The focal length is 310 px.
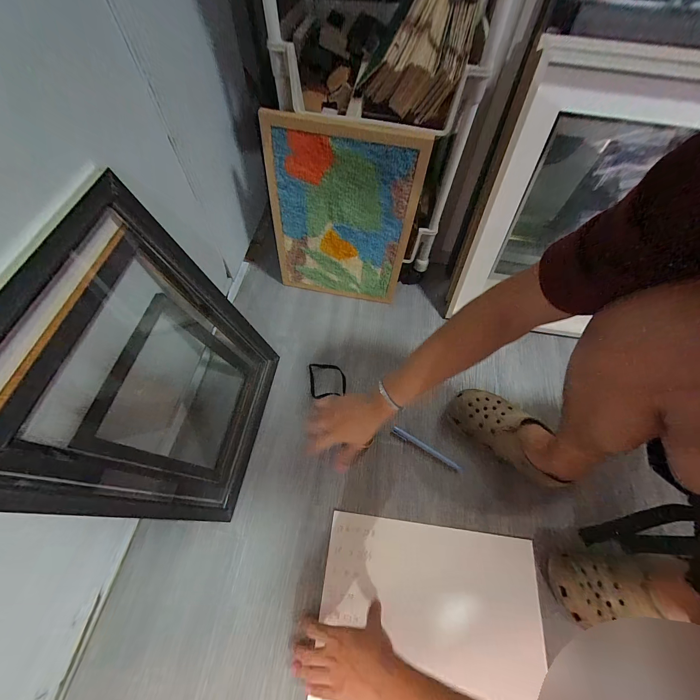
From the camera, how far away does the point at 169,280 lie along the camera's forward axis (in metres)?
0.44

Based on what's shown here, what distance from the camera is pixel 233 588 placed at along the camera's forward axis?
496mm

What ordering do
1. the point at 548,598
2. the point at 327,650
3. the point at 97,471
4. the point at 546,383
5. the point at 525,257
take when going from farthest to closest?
1. the point at 525,257
2. the point at 546,383
3. the point at 548,598
4. the point at 327,650
5. the point at 97,471

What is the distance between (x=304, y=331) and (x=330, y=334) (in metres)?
0.06

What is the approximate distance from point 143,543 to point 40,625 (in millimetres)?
138

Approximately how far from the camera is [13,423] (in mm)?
290

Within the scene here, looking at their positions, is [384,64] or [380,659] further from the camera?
[384,64]

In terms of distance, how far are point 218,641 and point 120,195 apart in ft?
2.06

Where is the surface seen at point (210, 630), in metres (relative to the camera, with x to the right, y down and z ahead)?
(-0.213, 0.429, 0.469)

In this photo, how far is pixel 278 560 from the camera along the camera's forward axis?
20.63 inches

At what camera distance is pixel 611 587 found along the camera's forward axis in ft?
1.57

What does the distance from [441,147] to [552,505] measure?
662 mm

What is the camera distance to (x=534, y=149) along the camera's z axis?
1.793 feet

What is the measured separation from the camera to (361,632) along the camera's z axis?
0.41 meters

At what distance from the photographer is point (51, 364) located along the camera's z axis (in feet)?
1.09

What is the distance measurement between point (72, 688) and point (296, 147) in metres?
0.84

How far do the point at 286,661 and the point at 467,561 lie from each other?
0.32 metres

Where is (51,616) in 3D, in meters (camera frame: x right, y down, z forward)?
(-0.357, 0.319, 0.368)

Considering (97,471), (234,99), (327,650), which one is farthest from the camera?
(234,99)

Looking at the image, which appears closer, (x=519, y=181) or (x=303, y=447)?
(x=303, y=447)

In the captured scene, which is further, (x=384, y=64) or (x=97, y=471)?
(x=384, y=64)

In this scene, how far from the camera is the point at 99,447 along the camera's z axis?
1.211 ft

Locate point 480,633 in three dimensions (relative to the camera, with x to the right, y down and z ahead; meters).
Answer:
(0.203, 0.441, 0.477)
